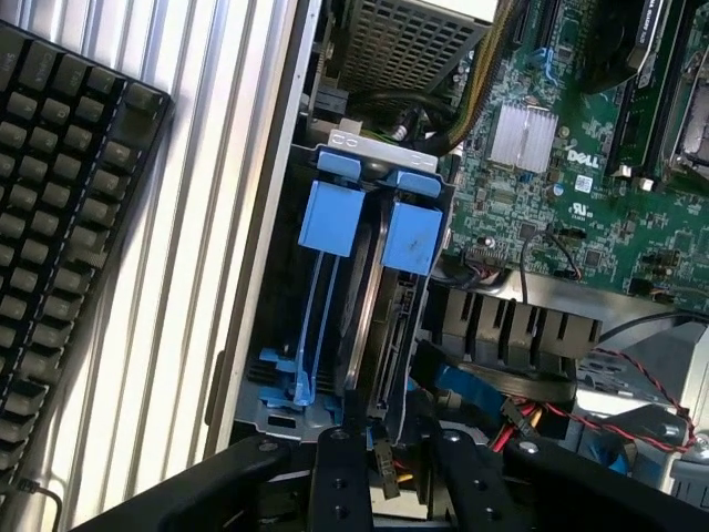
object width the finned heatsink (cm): 4.3
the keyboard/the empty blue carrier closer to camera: empty blue carrier
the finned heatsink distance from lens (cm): 31.2
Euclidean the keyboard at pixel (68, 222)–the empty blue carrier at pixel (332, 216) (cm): 21.0
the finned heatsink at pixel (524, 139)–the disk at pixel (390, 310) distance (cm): 20.1
